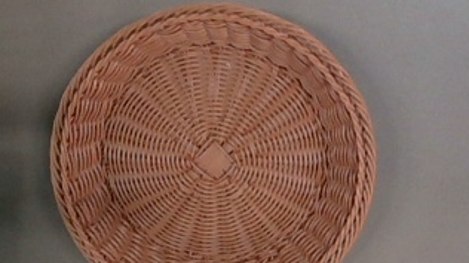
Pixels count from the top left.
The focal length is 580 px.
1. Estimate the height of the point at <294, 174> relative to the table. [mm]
About 16 mm.
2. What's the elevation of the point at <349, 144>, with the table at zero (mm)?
About 46 mm.
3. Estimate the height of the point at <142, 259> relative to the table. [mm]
About 31 mm.
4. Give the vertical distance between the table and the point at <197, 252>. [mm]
About 16 mm.
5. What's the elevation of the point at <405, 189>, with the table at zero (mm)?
About 0 mm.
